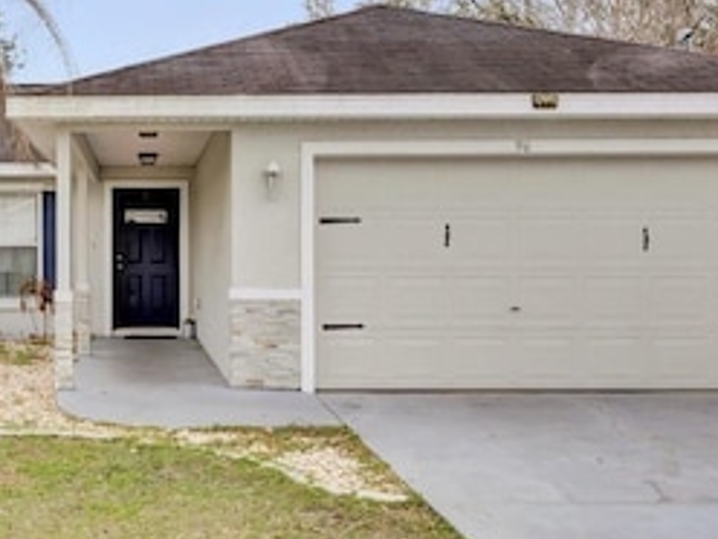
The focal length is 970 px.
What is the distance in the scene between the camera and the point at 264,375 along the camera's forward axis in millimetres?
8872

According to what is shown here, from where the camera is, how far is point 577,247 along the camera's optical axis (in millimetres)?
9422

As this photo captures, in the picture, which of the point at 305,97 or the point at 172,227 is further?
the point at 172,227

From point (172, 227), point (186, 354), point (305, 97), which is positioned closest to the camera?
point (305, 97)

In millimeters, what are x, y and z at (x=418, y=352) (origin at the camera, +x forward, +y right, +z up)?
(9277, 487, -737)

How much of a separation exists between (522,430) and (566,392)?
5.91 ft

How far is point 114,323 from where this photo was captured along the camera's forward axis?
13624 millimetres

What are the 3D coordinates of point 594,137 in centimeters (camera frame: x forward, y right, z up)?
(932, 204, 121)

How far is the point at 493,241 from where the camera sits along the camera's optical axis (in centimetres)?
930

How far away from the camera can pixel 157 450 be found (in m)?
6.73

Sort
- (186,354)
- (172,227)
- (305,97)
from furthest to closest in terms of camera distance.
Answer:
(172,227), (186,354), (305,97)

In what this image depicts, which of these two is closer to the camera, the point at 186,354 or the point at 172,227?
the point at 186,354

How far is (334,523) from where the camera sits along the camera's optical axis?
17.3 feet

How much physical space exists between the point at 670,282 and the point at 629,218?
26.7 inches

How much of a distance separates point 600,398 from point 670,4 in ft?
49.4

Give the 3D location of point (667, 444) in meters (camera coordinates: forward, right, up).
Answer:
(7.46, 2.05, -1.19)

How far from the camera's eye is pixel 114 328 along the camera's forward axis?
1361cm

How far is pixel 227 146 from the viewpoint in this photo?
30.1ft

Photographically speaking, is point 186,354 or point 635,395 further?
point 186,354

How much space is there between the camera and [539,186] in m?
9.39

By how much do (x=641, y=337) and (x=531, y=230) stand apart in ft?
4.51

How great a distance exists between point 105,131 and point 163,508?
15.4ft

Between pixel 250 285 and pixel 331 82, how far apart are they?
195 cm
